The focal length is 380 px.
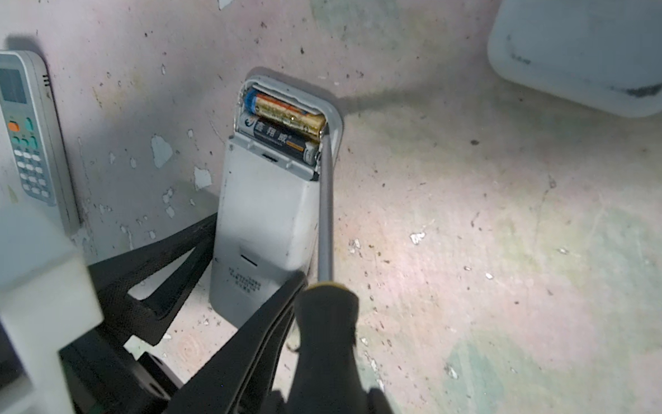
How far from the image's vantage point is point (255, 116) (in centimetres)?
17.6

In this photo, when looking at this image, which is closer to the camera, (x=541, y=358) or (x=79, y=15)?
(x=541, y=358)

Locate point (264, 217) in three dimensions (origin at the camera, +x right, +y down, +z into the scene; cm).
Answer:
(-3.2, 0.5, 18.2)

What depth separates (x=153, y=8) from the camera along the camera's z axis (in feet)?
0.65

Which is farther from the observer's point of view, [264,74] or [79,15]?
[79,15]

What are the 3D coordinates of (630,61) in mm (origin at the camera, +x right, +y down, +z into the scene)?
(84, -39, 107)

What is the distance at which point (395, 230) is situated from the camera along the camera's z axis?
17.0cm

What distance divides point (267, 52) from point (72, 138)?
19.5cm

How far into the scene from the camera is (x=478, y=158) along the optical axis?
0.473 feet

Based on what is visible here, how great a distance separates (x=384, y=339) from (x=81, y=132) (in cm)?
25.0

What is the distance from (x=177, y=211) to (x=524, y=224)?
19.7 cm

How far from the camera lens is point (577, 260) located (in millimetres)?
139

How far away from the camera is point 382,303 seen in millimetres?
186

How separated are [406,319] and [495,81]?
10.5 cm

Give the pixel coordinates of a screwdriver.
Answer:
(323, 335)

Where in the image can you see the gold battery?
[289,111]

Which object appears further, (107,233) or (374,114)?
(107,233)

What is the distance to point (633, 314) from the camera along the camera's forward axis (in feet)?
0.45

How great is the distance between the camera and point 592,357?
0.483 ft
